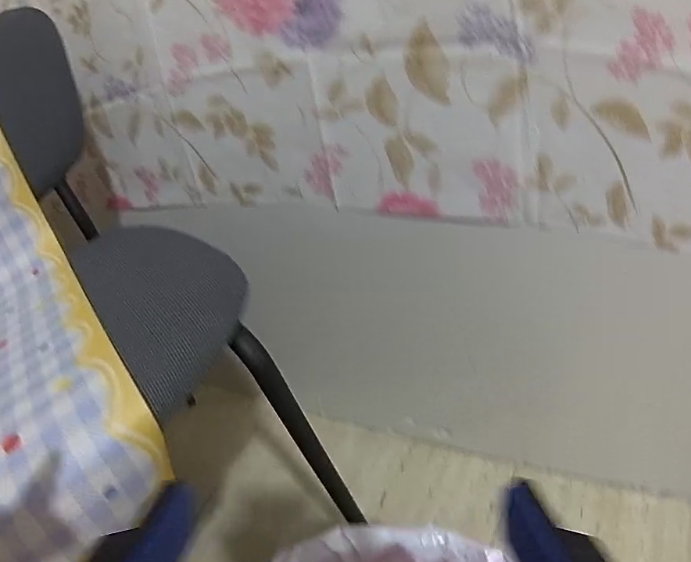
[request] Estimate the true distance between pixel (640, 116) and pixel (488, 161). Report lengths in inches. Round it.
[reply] Approx. 6 inches
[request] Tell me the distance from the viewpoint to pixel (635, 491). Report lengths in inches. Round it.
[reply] Approx. 24 inches
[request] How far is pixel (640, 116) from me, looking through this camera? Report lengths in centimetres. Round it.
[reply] Approx. 36 centimetres
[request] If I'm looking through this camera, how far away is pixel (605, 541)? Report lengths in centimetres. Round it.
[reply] Approx. 55 centimetres
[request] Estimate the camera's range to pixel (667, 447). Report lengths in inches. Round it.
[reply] Approx. 21 inches
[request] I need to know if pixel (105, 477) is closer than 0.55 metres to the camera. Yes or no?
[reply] Yes
